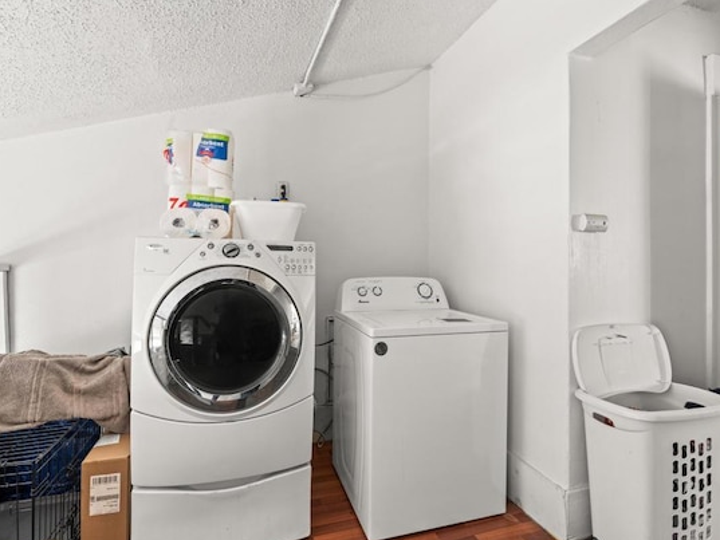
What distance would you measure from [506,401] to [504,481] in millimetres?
336

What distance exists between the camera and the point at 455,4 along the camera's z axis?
6.14ft

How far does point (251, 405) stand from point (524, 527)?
46.3 inches

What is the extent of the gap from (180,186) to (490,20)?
1661 mm

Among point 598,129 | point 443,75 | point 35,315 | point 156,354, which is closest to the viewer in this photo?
point 156,354

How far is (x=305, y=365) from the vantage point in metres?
1.45

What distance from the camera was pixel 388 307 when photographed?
2016mm

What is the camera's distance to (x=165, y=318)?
1286 millimetres

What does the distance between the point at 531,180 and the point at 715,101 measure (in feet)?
3.15

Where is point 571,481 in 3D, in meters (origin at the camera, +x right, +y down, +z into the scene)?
(0.78, 0.78, 1.46)

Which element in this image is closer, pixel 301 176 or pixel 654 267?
pixel 654 267

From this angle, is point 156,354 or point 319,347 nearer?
point 156,354

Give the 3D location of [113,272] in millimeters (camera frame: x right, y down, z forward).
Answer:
(-1295, 15, 2024)

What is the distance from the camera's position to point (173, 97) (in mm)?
1958

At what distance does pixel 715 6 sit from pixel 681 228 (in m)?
1.05

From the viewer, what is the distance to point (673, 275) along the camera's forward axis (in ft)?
5.52

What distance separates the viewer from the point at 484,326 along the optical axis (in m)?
1.58

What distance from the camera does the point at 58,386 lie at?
1.46 meters

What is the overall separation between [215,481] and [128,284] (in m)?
1.19

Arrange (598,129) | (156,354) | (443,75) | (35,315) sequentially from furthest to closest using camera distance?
(443,75) → (35,315) → (598,129) → (156,354)

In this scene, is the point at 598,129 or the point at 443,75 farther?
the point at 443,75

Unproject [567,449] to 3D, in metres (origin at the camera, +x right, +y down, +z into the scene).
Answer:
(0.77, 0.67, 1.47)

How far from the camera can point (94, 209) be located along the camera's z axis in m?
2.00
